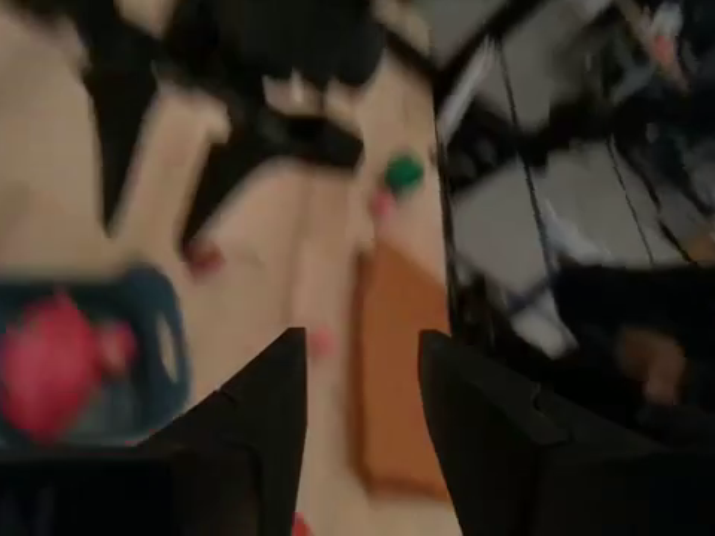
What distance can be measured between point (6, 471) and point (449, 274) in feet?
1.844

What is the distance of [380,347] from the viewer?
0.424 meters

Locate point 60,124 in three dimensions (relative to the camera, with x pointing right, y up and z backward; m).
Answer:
(-0.216, 0.104, -0.332)

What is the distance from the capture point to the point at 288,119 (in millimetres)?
252

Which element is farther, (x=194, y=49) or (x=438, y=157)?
(x=438, y=157)

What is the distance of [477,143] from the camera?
0.898 m

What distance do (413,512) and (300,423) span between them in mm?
348

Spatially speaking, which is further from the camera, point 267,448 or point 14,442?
point 14,442

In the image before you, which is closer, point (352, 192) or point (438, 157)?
point (352, 192)

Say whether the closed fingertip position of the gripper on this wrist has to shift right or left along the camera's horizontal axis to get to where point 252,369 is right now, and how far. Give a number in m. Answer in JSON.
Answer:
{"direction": "left", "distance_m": 0.019}

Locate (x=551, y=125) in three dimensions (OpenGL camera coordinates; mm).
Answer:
(350, 258, -904)

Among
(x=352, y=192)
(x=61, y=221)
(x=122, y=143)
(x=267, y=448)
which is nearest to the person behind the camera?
(x=267, y=448)

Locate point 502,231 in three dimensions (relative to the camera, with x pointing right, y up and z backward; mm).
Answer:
(798, 202, -2744)

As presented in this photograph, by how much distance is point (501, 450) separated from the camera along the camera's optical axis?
0.069 metres

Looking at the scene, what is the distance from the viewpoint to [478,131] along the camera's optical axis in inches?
34.64

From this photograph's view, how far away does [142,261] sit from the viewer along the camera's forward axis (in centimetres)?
32.8

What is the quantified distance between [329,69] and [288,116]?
0.214ft

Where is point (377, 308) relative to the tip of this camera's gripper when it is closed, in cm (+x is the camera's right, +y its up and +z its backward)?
(1.6, -1.7, -33.2)

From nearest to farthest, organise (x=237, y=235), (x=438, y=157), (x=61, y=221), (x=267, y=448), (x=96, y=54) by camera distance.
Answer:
(x=267, y=448)
(x=96, y=54)
(x=61, y=221)
(x=237, y=235)
(x=438, y=157)

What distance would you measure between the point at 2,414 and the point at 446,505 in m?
0.342

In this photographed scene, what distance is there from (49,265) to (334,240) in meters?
0.252

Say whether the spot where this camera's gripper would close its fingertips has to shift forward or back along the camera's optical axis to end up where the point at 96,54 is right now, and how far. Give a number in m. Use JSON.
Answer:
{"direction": "forward", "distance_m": 0.076}

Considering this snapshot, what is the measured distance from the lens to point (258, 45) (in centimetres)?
20.9

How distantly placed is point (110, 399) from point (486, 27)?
0.732 meters

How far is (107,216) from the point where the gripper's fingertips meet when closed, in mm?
166

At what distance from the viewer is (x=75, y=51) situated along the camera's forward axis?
1.206 feet

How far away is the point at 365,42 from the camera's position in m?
0.194
